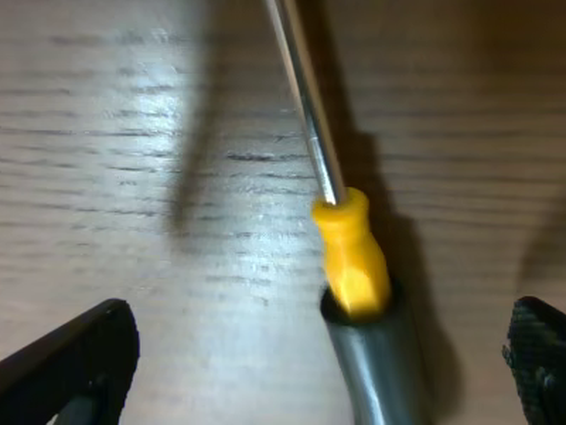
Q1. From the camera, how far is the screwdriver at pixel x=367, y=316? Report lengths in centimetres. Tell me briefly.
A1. Depth: 9.1 cm.

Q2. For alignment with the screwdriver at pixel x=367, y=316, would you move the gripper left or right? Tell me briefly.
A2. Right, no doubt.

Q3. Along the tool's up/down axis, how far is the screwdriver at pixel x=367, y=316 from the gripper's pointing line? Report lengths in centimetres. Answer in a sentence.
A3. Go 0.7 cm up.

